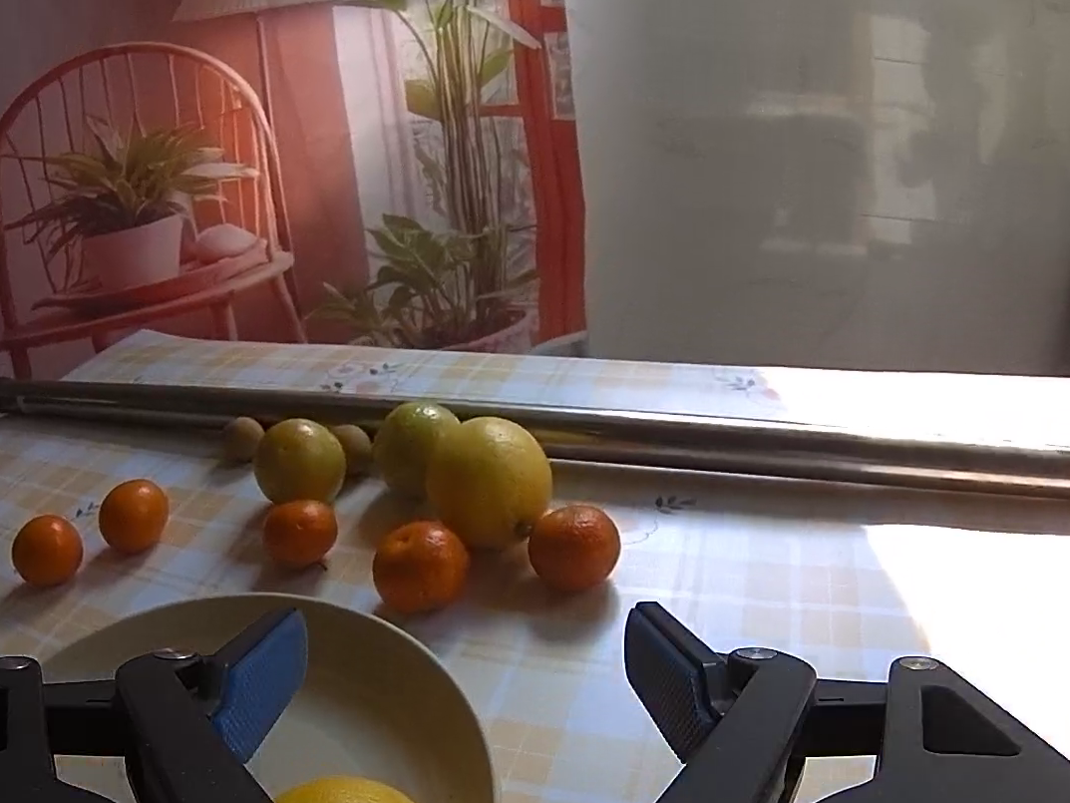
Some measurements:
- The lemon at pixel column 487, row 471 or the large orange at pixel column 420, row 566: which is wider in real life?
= lemon
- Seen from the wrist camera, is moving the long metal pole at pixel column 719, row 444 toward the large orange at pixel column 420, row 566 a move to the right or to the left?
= left
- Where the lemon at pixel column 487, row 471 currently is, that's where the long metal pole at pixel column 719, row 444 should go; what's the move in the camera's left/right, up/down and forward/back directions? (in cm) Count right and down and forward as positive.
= [-11.5, +1.1, -4.2]
